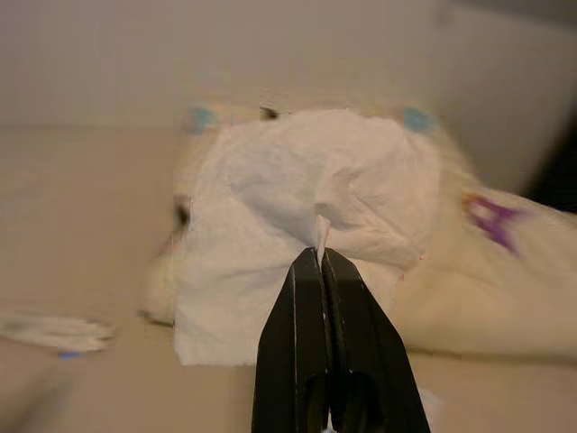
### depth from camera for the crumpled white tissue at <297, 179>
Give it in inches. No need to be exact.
Approximately 5 inches.

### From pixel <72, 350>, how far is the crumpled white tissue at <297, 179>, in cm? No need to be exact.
roughly 50 centimeters

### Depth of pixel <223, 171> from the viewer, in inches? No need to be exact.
I'd say 6 inches.

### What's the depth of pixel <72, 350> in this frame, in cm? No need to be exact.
It's roughly 49 centimeters from the lens.

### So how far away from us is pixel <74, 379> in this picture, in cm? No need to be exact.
It's roughly 47 centimeters from the lens.

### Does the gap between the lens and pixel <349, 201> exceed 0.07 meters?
Yes

